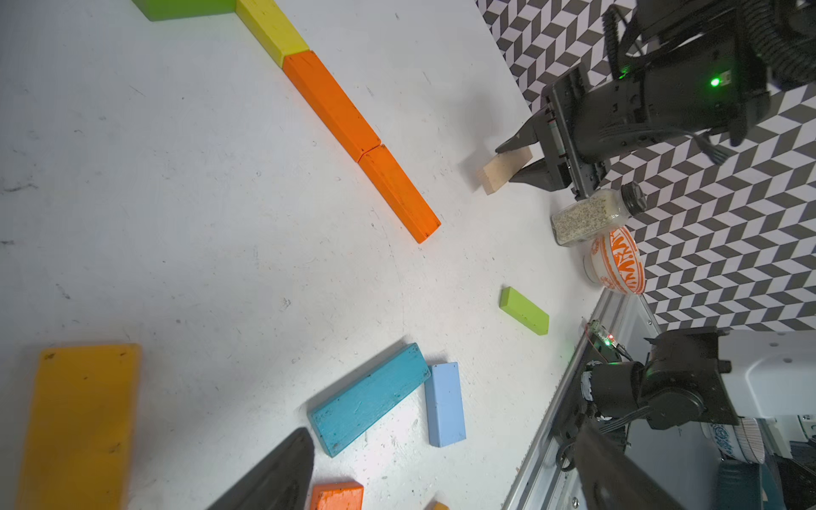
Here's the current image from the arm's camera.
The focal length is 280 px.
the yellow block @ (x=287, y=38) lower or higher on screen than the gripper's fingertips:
higher
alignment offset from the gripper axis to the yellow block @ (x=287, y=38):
5 in to the left, 6 in up
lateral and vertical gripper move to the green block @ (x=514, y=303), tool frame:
4 in to the right, 4 in down
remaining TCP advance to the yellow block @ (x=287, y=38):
9 in
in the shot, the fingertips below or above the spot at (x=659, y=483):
above
